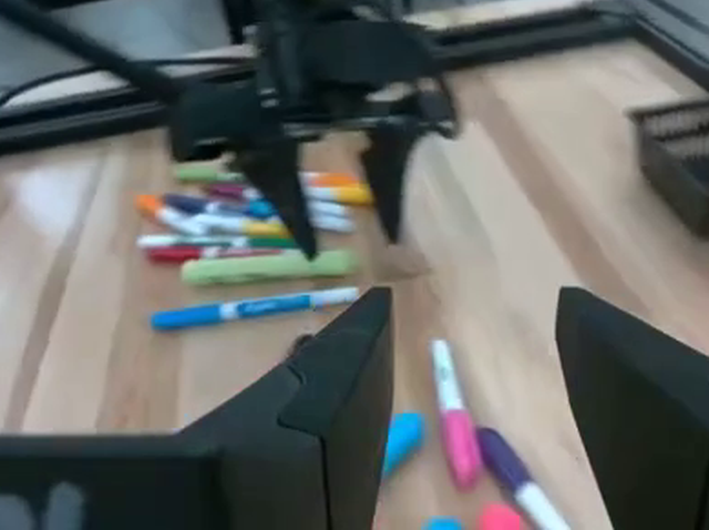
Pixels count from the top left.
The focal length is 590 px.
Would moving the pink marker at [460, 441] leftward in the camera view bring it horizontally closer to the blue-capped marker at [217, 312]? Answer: Yes.
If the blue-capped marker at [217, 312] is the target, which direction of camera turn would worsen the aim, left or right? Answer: Right.
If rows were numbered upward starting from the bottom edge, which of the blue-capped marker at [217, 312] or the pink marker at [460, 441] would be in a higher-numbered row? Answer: The blue-capped marker.
